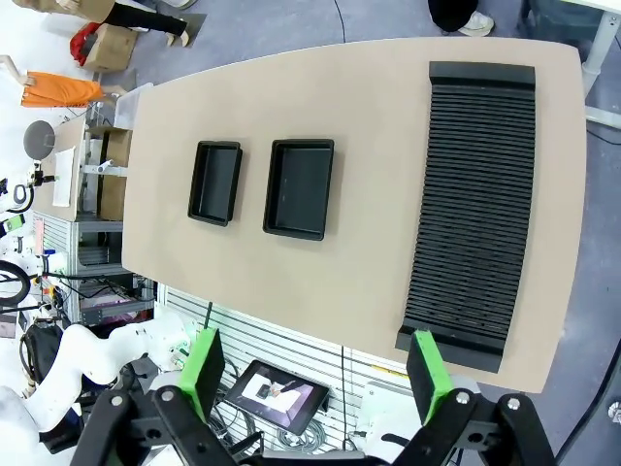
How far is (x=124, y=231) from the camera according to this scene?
3.388ft

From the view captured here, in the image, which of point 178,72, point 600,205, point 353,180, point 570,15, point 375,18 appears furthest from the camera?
point 178,72

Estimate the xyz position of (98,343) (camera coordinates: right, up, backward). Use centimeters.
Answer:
(-59.6, -28.7, -81.9)

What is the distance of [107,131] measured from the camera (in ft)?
6.447

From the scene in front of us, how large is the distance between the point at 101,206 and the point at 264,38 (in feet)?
5.003

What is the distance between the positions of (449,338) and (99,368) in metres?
0.841

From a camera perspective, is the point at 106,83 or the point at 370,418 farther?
the point at 106,83

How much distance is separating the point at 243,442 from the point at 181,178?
2.419 ft

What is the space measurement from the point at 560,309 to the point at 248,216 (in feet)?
2.105

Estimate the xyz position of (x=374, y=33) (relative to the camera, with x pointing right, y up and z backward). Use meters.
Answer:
(0.314, 1.023, -1.479)

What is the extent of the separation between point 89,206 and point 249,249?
7.022 ft

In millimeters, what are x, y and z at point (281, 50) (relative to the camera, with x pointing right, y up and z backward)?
(-159, 1059, -1730)

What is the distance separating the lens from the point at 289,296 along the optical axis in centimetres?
70.9

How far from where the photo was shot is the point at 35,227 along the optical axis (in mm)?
2019

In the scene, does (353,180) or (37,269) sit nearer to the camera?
(353,180)

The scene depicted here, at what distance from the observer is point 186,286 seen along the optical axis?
87.6cm

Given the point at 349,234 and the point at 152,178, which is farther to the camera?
the point at 152,178

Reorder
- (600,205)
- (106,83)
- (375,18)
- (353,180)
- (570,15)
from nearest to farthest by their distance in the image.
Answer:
(353,180) → (570,15) → (600,205) → (375,18) → (106,83)

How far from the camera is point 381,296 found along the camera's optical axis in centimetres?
60.8

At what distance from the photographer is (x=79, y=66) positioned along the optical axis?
2.638 meters

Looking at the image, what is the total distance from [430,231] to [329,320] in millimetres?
262

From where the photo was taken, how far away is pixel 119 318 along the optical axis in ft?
7.577

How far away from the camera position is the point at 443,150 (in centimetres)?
52.5
